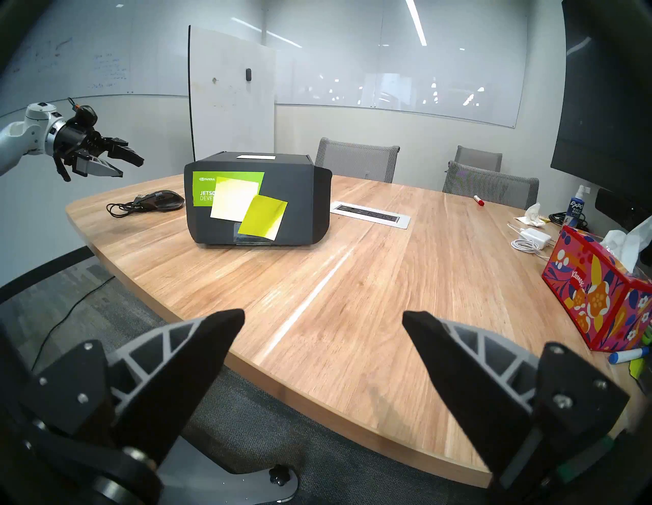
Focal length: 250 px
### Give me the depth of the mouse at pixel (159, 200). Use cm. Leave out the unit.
62.7

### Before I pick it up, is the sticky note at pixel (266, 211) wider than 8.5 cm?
No.

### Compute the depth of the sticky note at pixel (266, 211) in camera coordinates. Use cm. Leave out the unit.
45.3

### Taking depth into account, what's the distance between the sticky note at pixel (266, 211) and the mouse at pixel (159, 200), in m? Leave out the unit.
0.382

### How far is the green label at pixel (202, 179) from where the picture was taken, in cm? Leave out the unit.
43.6

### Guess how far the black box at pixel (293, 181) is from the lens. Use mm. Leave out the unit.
452

